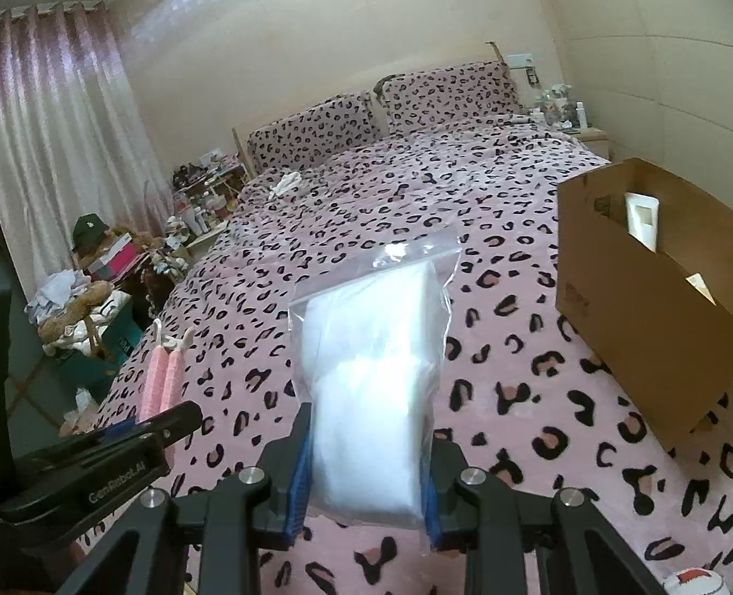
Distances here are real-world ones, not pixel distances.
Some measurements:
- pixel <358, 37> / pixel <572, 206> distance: 181 cm
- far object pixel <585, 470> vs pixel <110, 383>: pixel <110, 383>
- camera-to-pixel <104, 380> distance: 99 cm
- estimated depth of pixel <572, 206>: 25 cm
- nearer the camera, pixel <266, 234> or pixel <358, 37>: pixel <266, 234>
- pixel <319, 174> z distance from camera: 151 cm
